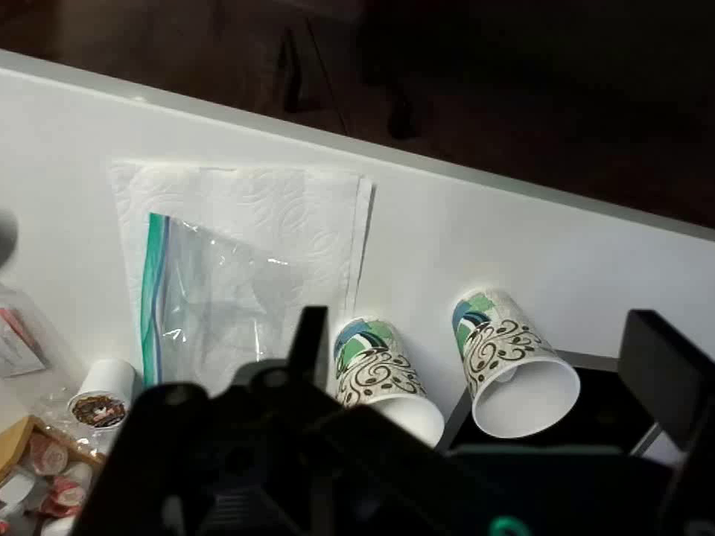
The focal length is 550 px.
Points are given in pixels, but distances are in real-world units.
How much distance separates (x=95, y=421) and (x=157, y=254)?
0.159m

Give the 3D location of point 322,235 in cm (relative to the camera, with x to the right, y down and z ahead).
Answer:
(-2.8, -2.6, 44.2)

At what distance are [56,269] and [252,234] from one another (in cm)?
15.2

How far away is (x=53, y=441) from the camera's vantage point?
0.515 metres

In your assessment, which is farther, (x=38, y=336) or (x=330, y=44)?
(x=330, y=44)

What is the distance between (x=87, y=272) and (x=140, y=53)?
816 millimetres

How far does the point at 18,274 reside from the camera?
42.7 centimetres

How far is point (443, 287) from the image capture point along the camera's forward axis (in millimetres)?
486

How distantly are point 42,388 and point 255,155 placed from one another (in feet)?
0.963

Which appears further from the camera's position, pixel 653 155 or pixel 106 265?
pixel 653 155

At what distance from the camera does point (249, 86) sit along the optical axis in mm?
1155

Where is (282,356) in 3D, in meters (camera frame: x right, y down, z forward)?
(-0.069, 0.082, 0.506)

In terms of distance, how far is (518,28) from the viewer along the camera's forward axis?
115.2cm

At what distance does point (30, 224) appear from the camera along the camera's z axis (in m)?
0.405

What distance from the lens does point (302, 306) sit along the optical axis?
1.567 feet

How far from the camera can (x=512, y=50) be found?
1.174 metres
